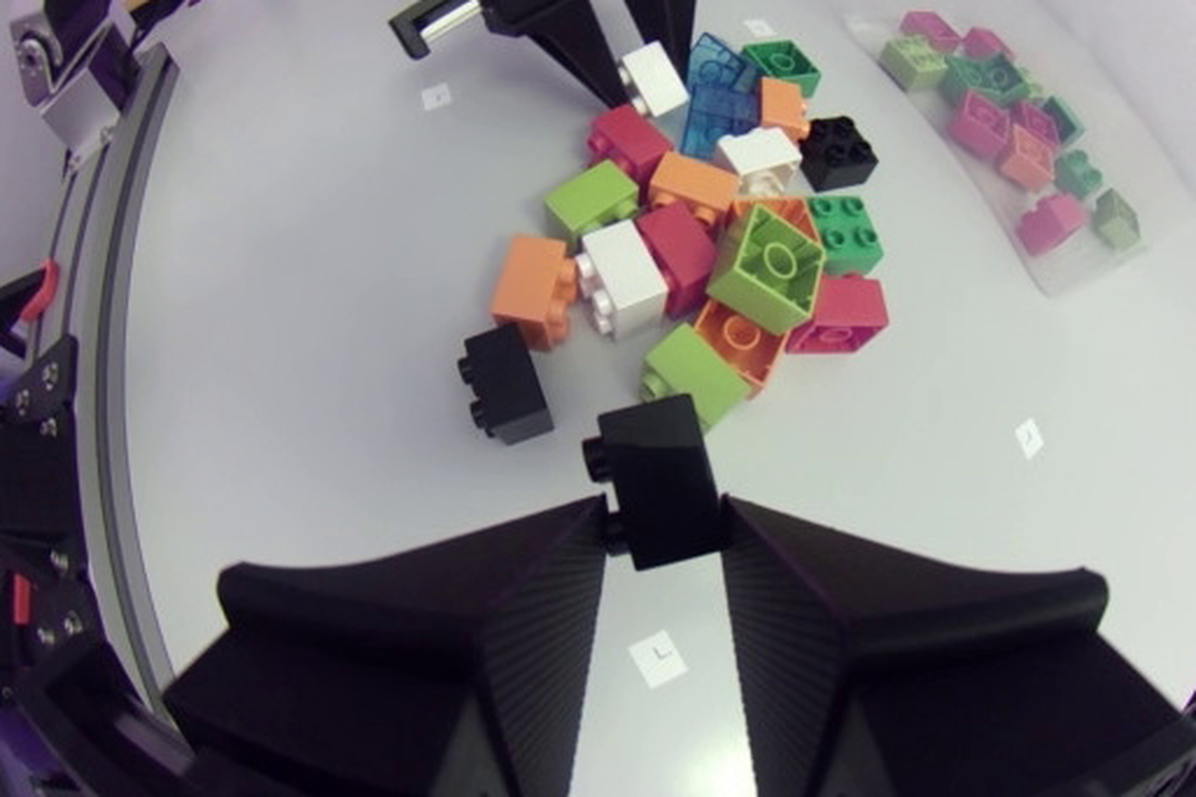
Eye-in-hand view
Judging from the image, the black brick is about 30 mm long.
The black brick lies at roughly 97 mm from the camera.
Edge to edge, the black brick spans 18 mm.
